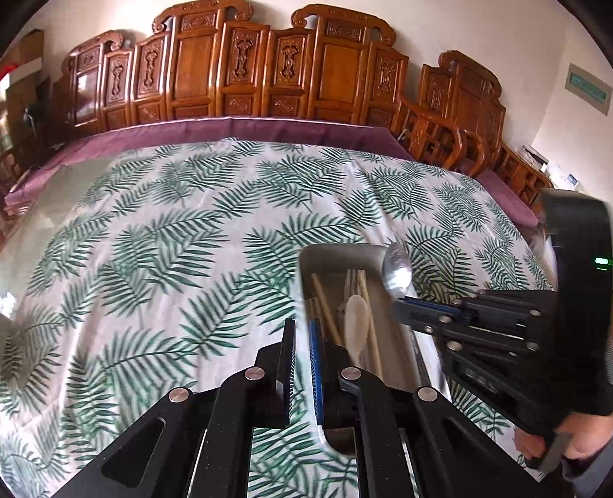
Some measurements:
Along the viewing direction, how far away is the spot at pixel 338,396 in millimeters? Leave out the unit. 71
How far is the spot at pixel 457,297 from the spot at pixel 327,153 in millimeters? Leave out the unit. 421
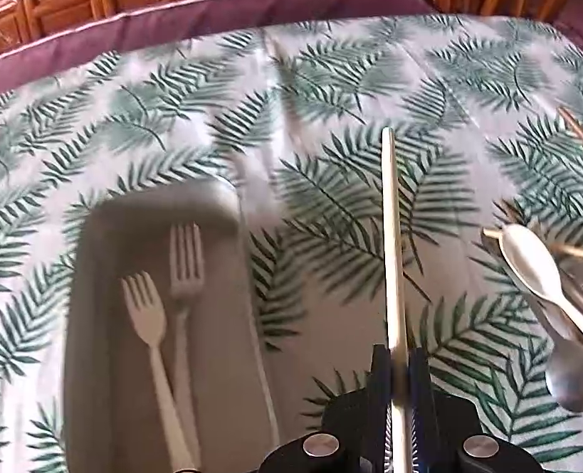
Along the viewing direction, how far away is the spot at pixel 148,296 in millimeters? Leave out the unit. 297
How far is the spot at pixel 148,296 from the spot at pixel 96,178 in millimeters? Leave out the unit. 182
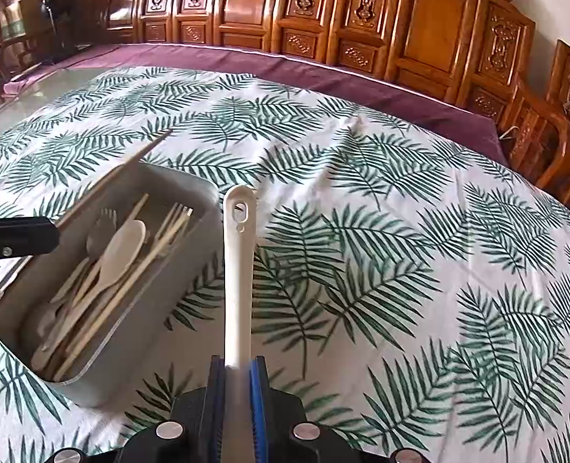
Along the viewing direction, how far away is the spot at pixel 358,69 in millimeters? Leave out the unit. 1086
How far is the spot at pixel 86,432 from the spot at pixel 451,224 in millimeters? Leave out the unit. 420
